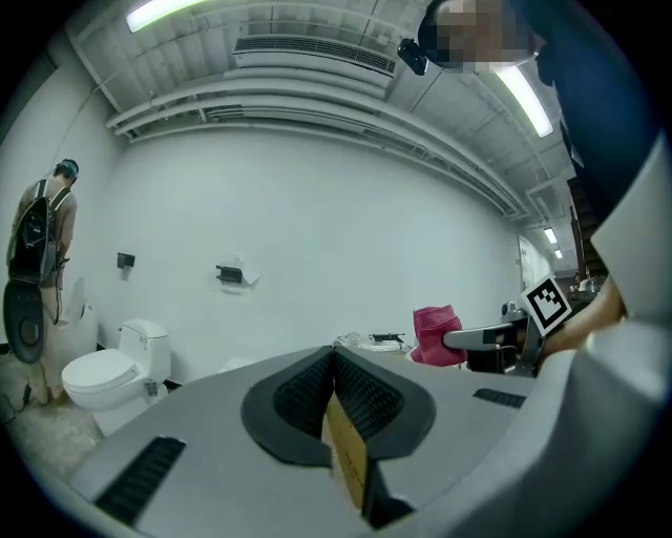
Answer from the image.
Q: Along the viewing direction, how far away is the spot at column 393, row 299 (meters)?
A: 1.232
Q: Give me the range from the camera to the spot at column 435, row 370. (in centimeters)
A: 6.6
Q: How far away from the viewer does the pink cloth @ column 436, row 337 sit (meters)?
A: 0.211
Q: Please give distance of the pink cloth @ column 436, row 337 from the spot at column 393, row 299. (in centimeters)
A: 108.3
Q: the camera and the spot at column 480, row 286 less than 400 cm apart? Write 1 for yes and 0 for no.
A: 1
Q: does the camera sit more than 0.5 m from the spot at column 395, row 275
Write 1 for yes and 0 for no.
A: 1
